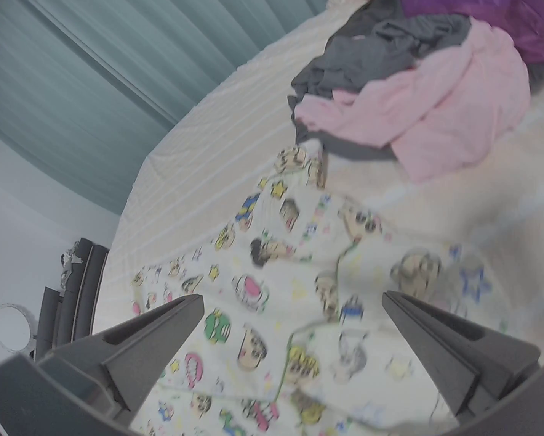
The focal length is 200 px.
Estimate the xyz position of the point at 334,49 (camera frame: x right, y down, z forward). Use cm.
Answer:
(9.5, -26.1, 23.5)

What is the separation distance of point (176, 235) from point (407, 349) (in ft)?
1.491

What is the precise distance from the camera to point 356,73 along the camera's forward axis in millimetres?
200

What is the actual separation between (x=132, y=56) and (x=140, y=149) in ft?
2.526

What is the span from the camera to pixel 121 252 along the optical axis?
71.1cm

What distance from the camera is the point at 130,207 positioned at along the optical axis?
91.9 centimetres

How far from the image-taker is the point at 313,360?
0.519 feet

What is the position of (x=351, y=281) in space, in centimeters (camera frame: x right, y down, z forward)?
(6.7, 5.5, 15.7)

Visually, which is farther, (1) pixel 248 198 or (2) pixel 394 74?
(1) pixel 248 198

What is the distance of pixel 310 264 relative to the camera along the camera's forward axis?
0.636ft

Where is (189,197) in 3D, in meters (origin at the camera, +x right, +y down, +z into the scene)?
(-0.205, -0.048, 0.475)

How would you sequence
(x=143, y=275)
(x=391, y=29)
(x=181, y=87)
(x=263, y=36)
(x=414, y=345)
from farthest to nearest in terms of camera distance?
(x=181, y=87), (x=263, y=36), (x=143, y=275), (x=391, y=29), (x=414, y=345)

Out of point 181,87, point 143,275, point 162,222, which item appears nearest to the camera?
point 143,275

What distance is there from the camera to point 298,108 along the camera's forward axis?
0.897 feet

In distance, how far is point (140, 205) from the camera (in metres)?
0.782

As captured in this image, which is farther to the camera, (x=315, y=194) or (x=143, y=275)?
(x=143, y=275)

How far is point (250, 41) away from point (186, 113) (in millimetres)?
688

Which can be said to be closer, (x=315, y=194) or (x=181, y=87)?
(x=315, y=194)

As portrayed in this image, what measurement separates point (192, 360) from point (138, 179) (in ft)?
4.059

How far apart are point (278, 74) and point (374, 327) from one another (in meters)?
0.635

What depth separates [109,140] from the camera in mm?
1330

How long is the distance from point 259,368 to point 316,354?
0.241 feet

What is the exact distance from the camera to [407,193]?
173mm
